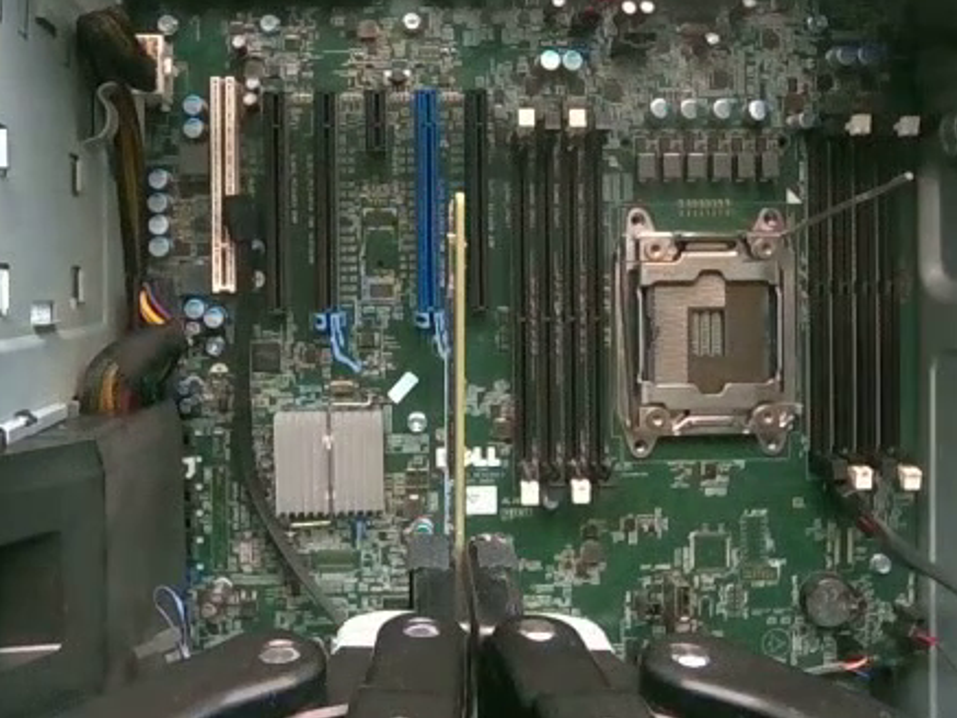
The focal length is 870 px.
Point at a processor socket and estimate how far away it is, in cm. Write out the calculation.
Position in the image: (704, 336)
Edges: (704, 235), (711, 434)
Span in pixels = sqrt((711 - 704)^2 + (434 - 235)^2) = 199 px
True span ≈ 8.2 cm
Distance = focal length * true span / span in pixels = 870 * 8.2 / 199 = 35.8 cm
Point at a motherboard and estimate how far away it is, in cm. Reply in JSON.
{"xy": [572, 252], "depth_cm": 35.3}
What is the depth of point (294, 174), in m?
0.354
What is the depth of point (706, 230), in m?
0.357
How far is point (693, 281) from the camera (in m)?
0.354
